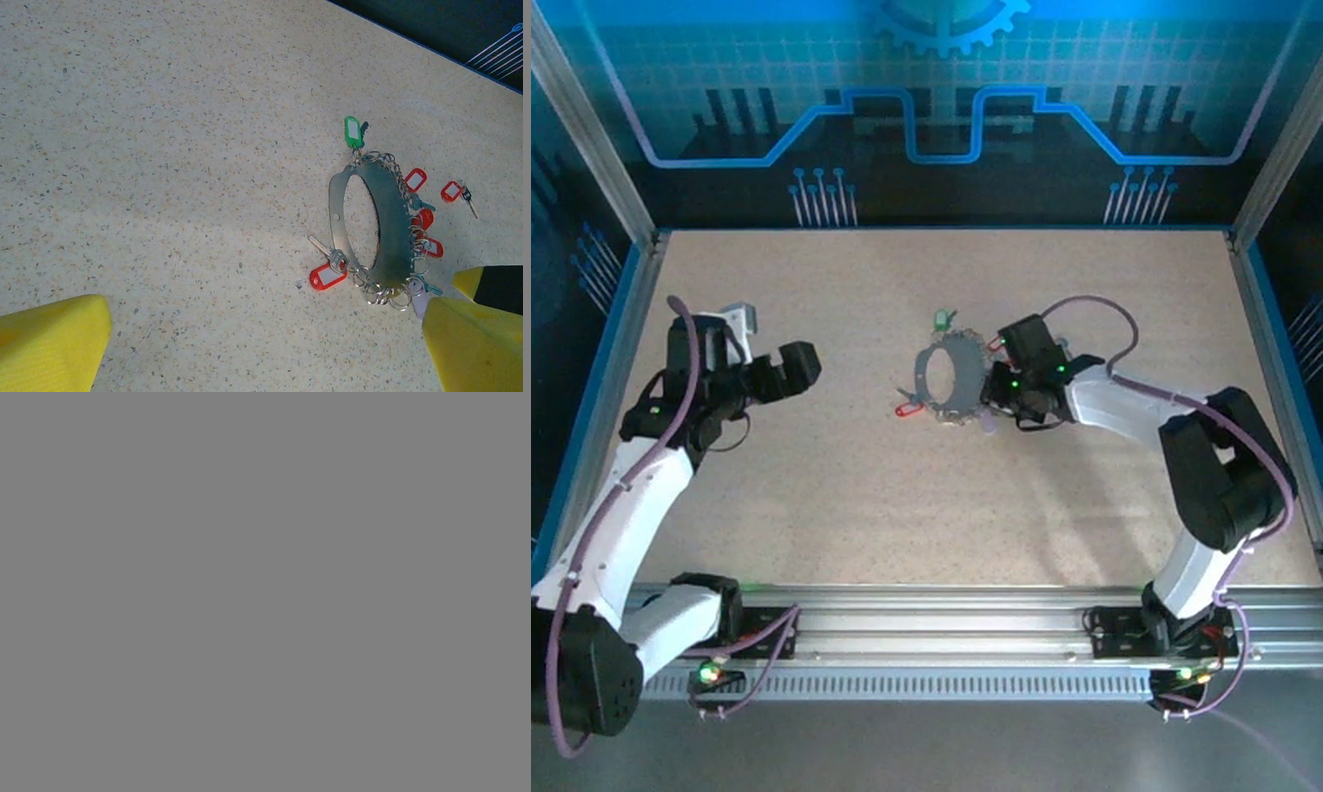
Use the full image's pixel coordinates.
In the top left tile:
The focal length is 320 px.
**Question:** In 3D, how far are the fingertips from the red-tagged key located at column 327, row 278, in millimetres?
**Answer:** 250 millimetres

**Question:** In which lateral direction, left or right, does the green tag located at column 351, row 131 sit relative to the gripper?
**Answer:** right

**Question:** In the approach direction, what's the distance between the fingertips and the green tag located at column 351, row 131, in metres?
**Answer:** 0.337 metres

